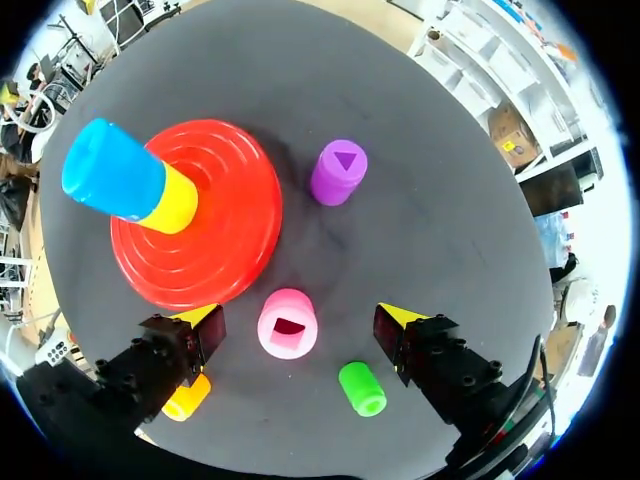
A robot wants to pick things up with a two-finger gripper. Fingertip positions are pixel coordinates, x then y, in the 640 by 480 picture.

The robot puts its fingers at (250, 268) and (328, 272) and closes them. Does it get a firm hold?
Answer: No

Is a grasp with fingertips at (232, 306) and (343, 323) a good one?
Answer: Yes

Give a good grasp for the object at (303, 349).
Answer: [[248, 313], [327, 318]]

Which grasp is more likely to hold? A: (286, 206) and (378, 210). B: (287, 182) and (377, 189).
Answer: B

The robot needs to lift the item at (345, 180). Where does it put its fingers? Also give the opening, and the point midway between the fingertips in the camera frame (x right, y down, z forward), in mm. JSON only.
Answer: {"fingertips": [[304, 163], [365, 194]], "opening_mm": 52, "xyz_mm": [21, -42, 157]}

